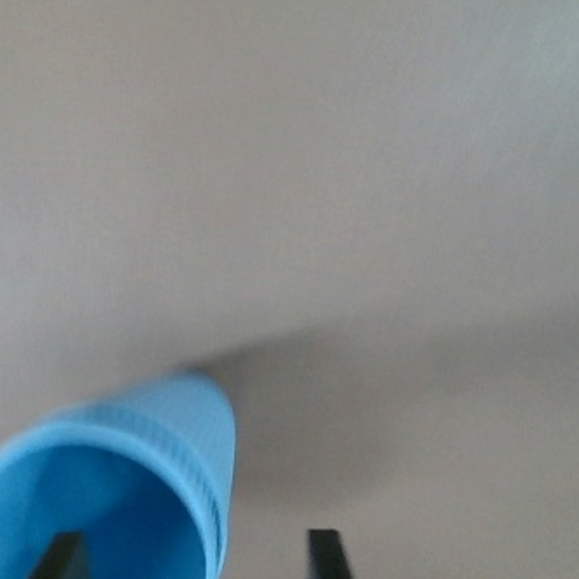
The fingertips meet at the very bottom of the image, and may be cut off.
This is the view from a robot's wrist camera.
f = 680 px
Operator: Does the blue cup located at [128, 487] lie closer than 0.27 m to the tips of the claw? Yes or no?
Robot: yes
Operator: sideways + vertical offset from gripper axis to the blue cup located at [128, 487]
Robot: left by 0.036 m, down by 0.028 m
